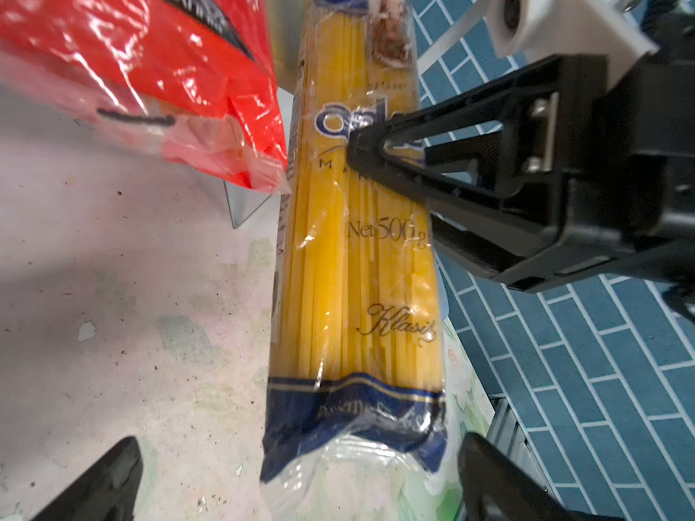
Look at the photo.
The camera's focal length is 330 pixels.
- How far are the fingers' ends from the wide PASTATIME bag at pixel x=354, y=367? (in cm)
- 3.1 cm
